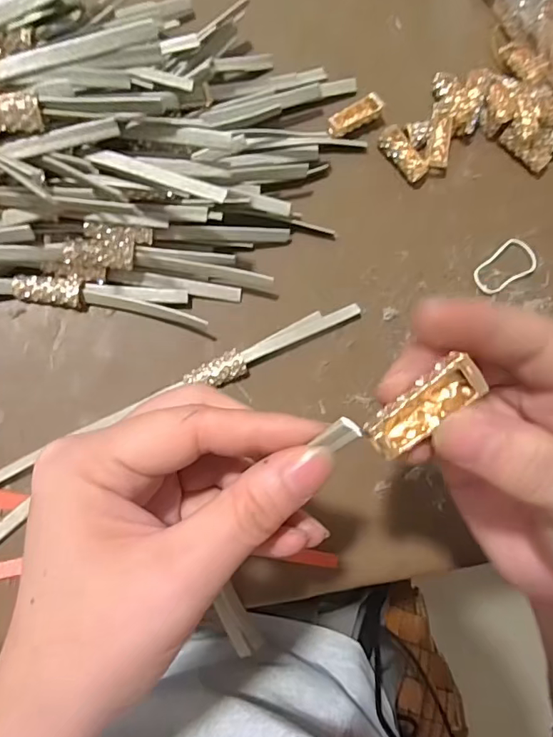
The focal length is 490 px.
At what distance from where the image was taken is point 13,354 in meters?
0.267

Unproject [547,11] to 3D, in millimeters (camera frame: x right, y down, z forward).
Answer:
(169, -222, 322)

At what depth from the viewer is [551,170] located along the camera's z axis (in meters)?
0.343

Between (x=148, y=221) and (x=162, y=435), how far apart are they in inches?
6.15

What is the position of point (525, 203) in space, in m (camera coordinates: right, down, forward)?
(0.165, -0.109, 0.337)

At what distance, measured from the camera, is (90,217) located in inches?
10.07

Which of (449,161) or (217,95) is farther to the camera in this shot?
(449,161)

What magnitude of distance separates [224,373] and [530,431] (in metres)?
0.172

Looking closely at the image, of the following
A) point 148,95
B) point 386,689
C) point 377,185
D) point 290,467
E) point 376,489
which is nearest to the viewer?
point 290,467

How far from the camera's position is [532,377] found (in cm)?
16.1

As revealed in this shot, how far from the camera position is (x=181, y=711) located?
0.310 m

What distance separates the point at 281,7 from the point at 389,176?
0.133 m

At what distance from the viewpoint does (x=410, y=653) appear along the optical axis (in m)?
0.551

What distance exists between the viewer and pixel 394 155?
0.319 m

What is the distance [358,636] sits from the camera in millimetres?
434

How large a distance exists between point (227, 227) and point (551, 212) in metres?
0.219

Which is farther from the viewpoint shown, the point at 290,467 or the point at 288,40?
the point at 288,40

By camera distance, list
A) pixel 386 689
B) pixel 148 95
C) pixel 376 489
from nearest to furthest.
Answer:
1. pixel 148 95
2. pixel 376 489
3. pixel 386 689

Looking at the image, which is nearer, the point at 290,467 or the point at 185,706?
the point at 290,467

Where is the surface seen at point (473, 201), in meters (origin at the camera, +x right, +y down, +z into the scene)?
(0.129, -0.109, 0.331)

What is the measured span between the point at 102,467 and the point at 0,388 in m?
0.156

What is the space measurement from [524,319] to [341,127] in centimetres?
21.7

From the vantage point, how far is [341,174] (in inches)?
12.43
